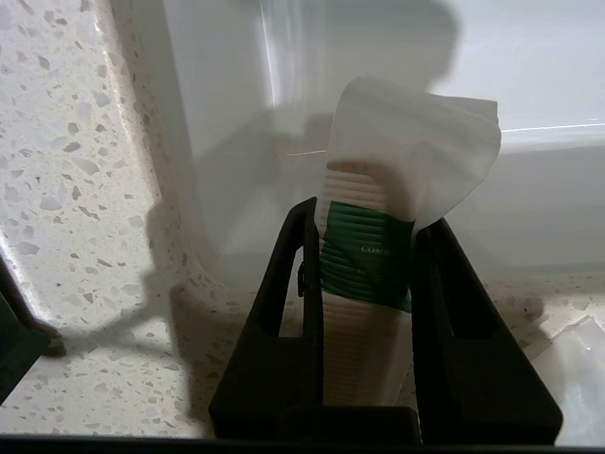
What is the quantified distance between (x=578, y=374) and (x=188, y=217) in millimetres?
132

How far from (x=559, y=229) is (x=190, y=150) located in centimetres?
13.7

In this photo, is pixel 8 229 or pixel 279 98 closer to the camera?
pixel 8 229

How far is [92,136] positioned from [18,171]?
0.02 meters

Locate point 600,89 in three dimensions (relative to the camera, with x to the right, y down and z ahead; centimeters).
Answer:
(16.0, -7.4, 20.7)

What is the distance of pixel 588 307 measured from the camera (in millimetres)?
115

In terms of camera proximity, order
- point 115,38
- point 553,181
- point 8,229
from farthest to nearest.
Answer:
point 553,181, point 8,229, point 115,38

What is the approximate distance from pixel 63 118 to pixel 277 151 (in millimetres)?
134

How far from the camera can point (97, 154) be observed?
4.14 inches

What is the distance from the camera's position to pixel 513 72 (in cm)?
20.7

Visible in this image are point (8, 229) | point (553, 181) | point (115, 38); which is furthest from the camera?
point (553, 181)

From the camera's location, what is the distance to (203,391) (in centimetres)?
13.9

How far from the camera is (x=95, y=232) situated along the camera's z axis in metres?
0.12

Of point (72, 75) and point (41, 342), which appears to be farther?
point (41, 342)

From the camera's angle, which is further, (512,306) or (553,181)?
(553,181)

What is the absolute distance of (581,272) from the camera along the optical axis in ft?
0.40

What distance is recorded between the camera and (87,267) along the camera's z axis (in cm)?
12.0

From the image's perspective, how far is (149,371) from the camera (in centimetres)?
13.6

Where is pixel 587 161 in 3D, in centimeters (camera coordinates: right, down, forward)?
(14.7, -3.4, 19.9)

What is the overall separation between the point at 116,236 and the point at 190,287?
0.03m

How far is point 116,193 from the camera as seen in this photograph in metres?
0.11

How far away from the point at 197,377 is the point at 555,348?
115mm

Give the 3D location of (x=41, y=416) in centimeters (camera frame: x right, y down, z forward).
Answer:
(-9.2, 6.7, 14.8)
